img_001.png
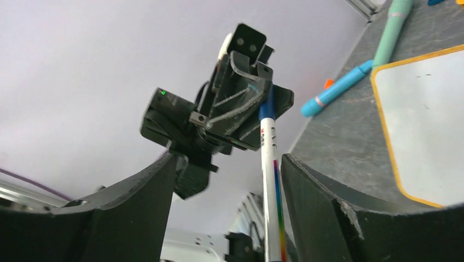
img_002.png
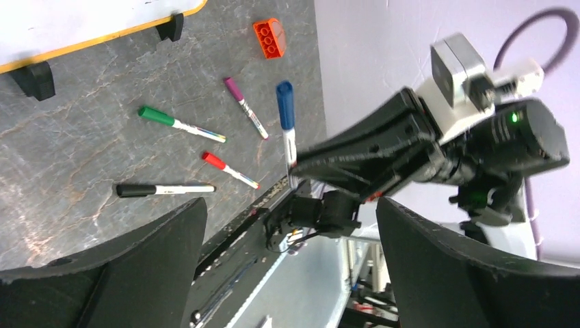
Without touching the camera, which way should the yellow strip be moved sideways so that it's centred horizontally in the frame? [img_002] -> right
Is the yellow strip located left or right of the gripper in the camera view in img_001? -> right
